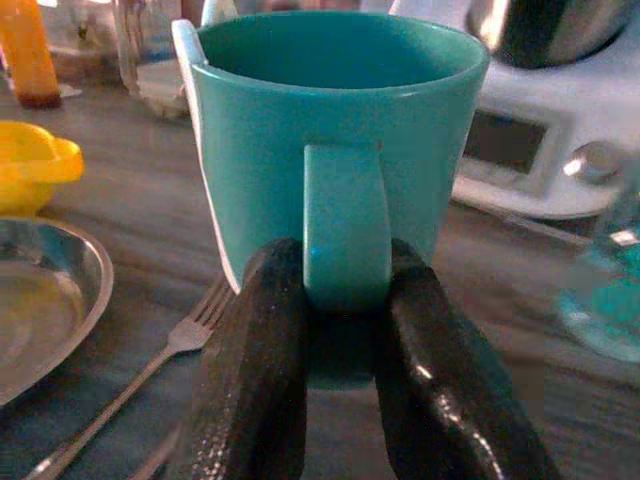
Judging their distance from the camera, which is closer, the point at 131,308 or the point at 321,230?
the point at 321,230

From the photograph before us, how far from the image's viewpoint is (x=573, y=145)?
1.119 ft

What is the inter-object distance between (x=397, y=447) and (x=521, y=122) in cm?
36.3

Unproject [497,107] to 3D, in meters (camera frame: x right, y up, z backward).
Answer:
(0.166, 0.113, -0.371)

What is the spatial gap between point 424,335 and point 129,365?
18.6cm

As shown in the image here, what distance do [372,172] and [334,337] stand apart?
0.03 m

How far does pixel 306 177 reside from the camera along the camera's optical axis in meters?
0.08

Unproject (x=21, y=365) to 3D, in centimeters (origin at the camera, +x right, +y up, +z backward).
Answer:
(-13.6, -6.2, -18.7)

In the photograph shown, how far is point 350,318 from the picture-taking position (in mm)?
72

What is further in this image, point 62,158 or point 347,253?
point 62,158

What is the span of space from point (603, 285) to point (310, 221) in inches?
8.75

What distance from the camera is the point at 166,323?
0.23 meters

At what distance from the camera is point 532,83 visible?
14.48 inches

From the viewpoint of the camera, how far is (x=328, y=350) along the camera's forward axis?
0.252 feet

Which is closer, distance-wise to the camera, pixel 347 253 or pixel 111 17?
pixel 347 253

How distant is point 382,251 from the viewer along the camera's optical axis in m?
0.07

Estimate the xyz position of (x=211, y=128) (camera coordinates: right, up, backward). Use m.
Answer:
(-0.024, 0.024, -0.094)

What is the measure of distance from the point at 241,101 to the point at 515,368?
0.22 metres

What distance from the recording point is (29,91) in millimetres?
495

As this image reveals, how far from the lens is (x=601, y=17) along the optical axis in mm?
342

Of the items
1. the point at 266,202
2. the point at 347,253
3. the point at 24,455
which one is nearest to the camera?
the point at 347,253

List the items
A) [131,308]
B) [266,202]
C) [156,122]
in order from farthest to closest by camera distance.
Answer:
[156,122]
[131,308]
[266,202]

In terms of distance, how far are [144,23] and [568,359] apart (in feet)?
1.99
